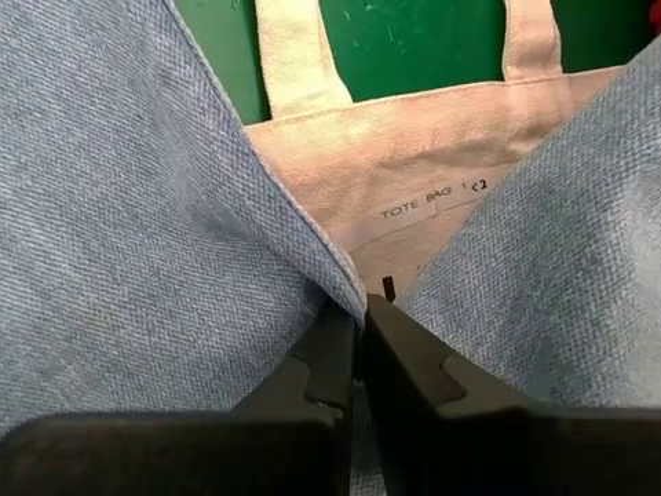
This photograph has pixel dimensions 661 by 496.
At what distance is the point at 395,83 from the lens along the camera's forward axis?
0.190m

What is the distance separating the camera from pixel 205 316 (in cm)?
11.2

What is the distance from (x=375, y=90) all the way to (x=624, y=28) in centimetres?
17.0

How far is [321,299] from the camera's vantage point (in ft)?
0.359

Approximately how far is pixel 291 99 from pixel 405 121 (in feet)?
0.161

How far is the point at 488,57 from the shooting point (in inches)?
8.37

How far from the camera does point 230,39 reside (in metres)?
0.161

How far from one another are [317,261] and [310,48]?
4.23 inches

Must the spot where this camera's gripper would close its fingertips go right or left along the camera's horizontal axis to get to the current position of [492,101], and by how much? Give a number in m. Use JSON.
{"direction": "right", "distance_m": 0.069}

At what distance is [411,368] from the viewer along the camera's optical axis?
0.230ft

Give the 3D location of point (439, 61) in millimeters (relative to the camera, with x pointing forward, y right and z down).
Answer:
(201, 48, -83)

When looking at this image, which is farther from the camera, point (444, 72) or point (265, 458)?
point (444, 72)

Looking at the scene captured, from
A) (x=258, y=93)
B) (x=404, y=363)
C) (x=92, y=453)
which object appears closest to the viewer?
(x=92, y=453)

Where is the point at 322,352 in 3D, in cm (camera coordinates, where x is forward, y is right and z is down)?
(7.5, -0.1, 1.8)

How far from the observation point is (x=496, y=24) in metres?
0.215

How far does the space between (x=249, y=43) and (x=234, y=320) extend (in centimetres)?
10.8

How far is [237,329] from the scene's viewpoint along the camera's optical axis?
11.2 centimetres

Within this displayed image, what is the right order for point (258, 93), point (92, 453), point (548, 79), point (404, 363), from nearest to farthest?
1. point (92, 453)
2. point (404, 363)
3. point (258, 93)
4. point (548, 79)

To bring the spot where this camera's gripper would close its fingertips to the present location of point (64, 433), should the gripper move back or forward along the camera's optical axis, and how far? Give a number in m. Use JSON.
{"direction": "back", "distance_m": 0.077}

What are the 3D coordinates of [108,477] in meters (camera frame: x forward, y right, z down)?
(0.034, -0.018, 0.018)

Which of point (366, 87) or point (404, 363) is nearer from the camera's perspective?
point (404, 363)

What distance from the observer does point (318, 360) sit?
0.072 metres

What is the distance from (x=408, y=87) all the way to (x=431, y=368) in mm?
152

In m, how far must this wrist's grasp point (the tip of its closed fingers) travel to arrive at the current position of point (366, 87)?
0.113

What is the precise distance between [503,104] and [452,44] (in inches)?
1.40

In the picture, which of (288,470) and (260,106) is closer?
(288,470)

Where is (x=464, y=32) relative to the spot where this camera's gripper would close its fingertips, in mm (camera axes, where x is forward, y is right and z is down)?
(97, 57, -118)
